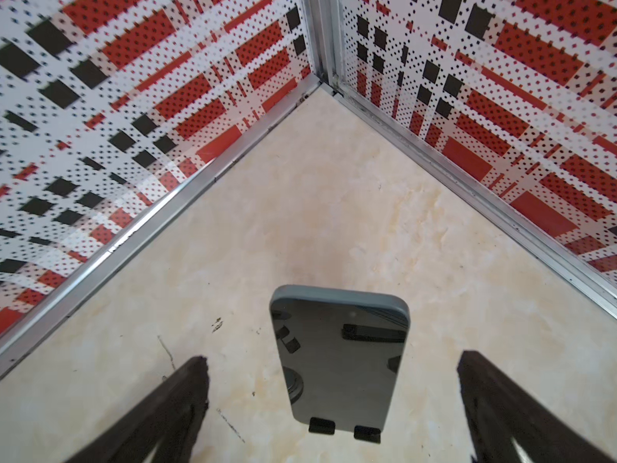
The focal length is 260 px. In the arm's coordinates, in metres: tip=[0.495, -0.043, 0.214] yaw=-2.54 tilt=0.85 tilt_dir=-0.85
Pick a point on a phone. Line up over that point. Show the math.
Phone: at (341, 331)
Spot straight below the gripper: (345, 361)
Offset right in the picture ≈ 0.000 m
Offset up in the picture ≈ 0.014 m
Picture right, in the arm's axes = (cos(yaw), sin(yaw)) = (cos(-2.54), sin(-2.54)) = (-0.824, -0.566)
Picture up, in the arm's axes = (-sin(yaw), cos(yaw)) = (0.566, -0.824)
Move = offset right × picture right + offset up × picture up = 0.000 × (-0.824, -0.566) + 0.014 × (0.566, -0.824) = (0.008, -0.012) m
Target = tip + move = (0.495, -0.043) + (0.008, -0.012) = (0.503, -0.055) m
Distance to move = √(0.008² + (-0.012)²) = 0.014 m
Already lined up (within 0.02 m)? 0.014 < 0.02, so yes
